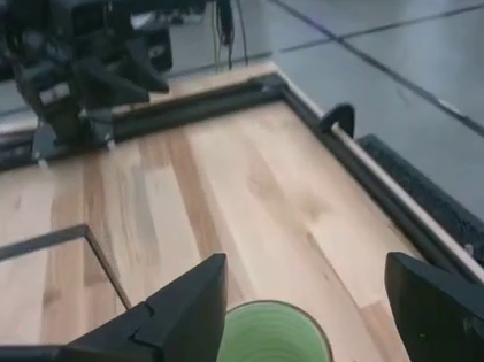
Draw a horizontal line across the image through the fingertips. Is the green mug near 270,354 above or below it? Below.
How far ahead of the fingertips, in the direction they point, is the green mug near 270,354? 122 millimetres.
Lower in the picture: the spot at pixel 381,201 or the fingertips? The fingertips.
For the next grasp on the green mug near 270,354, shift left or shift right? Left.
